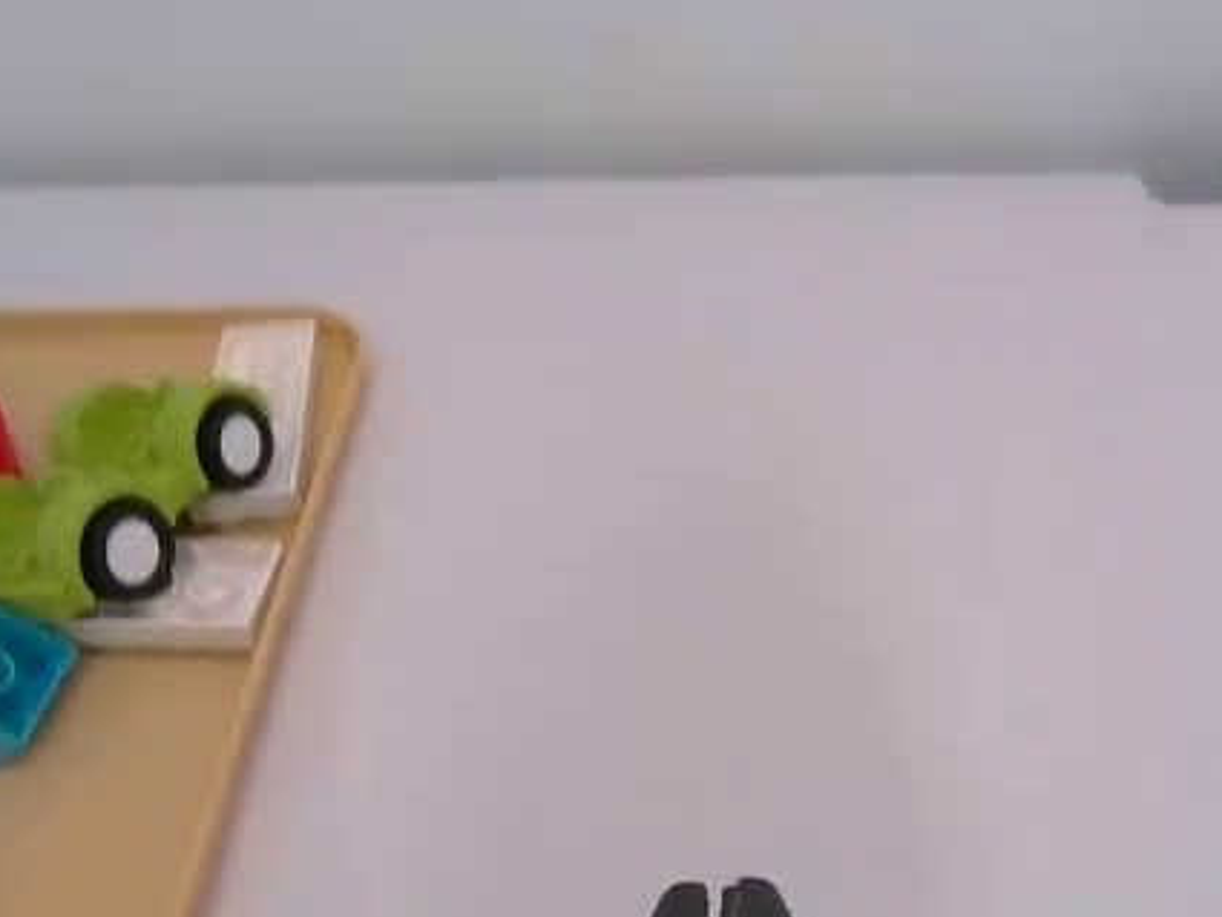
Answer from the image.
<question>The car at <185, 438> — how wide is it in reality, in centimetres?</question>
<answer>6.3 centimetres</answer>
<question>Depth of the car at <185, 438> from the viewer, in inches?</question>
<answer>12.3 inches</answer>
